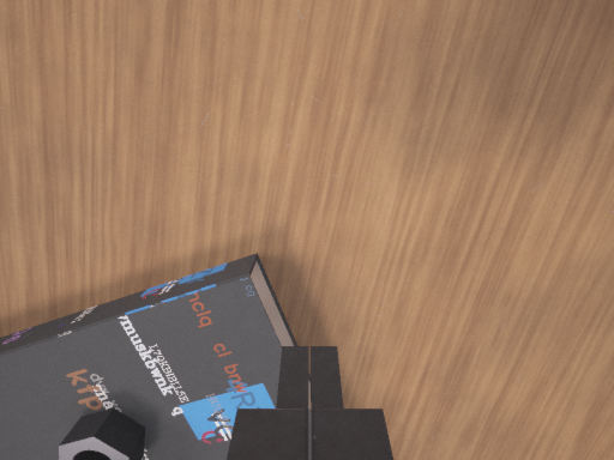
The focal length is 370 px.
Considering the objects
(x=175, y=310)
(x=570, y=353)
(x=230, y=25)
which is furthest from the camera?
(x=570, y=353)

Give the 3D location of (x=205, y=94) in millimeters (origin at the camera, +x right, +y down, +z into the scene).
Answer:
(-51, -68, 186)

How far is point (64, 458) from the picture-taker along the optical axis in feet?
0.675

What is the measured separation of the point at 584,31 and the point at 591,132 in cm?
4.7

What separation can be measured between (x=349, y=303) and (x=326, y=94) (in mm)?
118

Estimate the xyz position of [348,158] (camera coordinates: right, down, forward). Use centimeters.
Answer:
(2.2, -3.7, 19.4)

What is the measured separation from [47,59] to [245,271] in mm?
143

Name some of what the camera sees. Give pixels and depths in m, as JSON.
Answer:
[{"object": "nut", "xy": [103, 437], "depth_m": 0.203}, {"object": "book", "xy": [150, 365], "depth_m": 0.208}]

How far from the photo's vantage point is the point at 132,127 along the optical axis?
193 mm

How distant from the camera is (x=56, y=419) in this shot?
0.224m

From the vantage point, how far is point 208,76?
18.4 centimetres

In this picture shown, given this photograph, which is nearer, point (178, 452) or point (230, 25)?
point (230, 25)

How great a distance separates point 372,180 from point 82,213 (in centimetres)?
16.2

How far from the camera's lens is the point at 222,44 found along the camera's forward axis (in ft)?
0.586

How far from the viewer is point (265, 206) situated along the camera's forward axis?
0.204 m

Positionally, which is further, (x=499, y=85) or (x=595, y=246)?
(x=595, y=246)

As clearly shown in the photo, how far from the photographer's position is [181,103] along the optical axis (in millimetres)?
188

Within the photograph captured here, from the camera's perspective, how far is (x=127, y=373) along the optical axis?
0.691 ft
